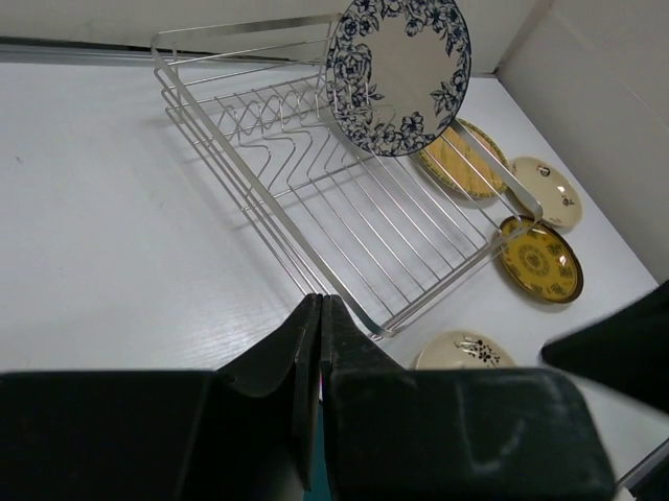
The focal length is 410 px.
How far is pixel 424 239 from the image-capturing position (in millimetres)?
558

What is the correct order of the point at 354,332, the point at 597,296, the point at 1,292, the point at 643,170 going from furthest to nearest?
1. the point at 643,170
2. the point at 597,296
3. the point at 1,292
4. the point at 354,332

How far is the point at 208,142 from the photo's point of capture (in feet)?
1.674

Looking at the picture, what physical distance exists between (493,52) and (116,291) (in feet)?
2.901

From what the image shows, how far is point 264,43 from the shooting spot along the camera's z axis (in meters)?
0.631

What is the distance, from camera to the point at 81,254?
1.276 ft

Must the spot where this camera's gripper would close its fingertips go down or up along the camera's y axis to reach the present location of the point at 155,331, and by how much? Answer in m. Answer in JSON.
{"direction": "down", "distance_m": 0.053}

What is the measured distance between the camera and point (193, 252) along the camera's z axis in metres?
0.432

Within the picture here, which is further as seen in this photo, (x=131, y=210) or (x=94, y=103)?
(x=94, y=103)

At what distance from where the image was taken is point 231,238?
45.6cm

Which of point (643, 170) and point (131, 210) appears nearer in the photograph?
point (131, 210)

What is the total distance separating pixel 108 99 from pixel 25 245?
0.221m

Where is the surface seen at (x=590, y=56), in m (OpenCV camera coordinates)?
(0.478, -0.378, 0.765)

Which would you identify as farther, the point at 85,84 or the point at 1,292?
the point at 85,84

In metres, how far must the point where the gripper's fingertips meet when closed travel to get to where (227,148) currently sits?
0.294

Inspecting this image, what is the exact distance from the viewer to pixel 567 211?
0.707 meters

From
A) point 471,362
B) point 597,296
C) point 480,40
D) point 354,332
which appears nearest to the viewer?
point 354,332

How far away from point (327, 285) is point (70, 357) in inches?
10.02

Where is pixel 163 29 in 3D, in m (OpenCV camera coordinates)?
(-0.238, -0.311, 0.554)

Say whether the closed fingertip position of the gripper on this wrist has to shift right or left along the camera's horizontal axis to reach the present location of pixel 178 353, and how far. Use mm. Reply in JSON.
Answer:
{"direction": "left", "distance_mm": 141}

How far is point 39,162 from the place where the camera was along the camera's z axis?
0.423 metres

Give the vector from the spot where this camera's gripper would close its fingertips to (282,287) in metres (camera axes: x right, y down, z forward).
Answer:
(-0.054, 0.018, 0.297)

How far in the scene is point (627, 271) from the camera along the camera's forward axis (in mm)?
688

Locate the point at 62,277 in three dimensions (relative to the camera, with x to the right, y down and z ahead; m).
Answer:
(-0.253, 0.019, 0.372)

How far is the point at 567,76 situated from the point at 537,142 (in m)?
0.146

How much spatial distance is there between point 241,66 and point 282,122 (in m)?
0.124

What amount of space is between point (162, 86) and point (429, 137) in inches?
14.05
